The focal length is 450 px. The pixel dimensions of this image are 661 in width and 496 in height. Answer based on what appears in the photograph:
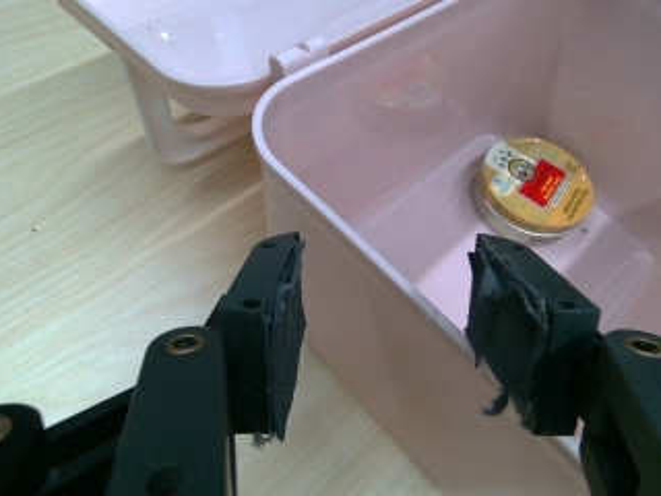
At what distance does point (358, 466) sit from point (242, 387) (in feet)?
0.50

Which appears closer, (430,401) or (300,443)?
(430,401)

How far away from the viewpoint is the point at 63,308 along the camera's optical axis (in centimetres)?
23.0

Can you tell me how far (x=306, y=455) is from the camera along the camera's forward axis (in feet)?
0.68

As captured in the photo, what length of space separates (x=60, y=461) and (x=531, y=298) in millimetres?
76

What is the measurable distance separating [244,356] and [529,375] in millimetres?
49

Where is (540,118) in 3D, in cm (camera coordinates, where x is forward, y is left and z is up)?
(28.7, -13.8, 8.5)

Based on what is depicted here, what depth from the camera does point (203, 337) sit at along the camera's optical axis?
2.83 inches

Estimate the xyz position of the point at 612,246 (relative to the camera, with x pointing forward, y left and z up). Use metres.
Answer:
(0.275, -0.179, 0.001)

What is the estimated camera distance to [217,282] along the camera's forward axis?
245 mm

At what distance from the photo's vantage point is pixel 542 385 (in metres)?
0.07

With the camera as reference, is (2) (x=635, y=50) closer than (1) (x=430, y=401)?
No

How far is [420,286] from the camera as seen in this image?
0.25 metres

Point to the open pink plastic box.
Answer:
(348,220)

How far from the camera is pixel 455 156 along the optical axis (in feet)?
0.99

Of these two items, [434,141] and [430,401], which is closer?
[430,401]

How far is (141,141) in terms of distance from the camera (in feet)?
0.95

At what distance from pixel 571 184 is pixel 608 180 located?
0.097 ft
